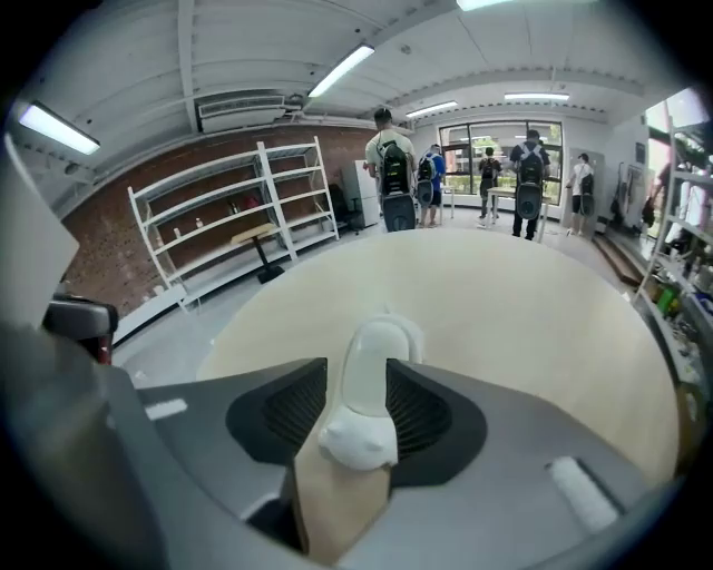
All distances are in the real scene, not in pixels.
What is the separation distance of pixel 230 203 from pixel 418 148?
528.0cm

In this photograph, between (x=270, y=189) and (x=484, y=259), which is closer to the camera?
(x=484, y=259)

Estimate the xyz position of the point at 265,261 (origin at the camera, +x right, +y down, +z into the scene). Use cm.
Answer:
(-134.1, -24.1, 228.0)

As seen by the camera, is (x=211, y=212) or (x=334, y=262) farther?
(x=211, y=212)

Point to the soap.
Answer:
[375, 355]

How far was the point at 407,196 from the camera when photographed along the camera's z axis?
1428 millimetres

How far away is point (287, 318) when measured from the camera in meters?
0.326

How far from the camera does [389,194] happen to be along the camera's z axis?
1460mm

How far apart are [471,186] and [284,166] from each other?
15.743 ft

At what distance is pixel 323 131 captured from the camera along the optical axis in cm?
290.5

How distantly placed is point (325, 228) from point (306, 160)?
56.97 inches

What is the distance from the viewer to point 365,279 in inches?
16.12

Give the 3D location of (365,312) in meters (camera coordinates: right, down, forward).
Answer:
(0.015, 0.065, 0.311)

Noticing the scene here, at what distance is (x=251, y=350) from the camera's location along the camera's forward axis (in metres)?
0.262

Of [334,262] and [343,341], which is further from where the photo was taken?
[334,262]

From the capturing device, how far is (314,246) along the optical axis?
3097 millimetres

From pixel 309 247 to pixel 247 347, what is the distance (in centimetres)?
297.9

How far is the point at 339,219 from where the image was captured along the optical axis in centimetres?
337.6
